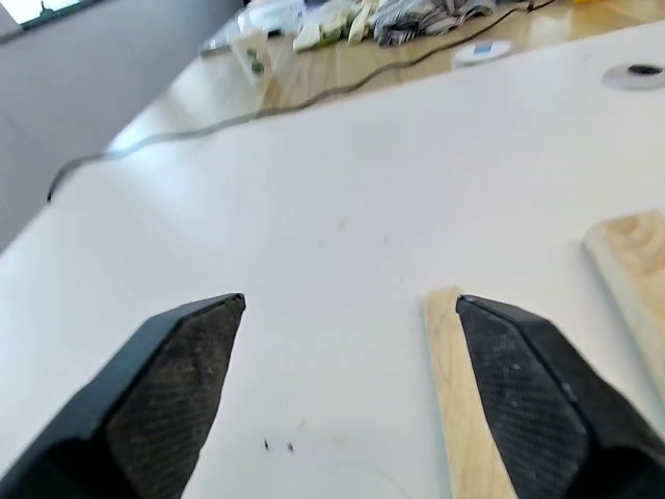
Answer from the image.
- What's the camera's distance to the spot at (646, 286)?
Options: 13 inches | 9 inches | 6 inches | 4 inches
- 6 inches
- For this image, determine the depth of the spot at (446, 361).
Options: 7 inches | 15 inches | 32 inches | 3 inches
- 7 inches
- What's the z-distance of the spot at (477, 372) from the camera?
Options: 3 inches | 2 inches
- 3 inches
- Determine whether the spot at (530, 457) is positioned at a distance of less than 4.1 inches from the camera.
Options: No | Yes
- Yes
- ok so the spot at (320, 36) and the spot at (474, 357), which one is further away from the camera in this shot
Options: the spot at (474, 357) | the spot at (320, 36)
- the spot at (320, 36)
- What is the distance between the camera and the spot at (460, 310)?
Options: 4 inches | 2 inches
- 4 inches
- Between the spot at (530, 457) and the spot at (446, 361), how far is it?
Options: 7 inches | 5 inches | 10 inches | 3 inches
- 5 inches
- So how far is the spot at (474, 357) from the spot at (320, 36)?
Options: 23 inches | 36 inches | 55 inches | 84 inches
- 36 inches
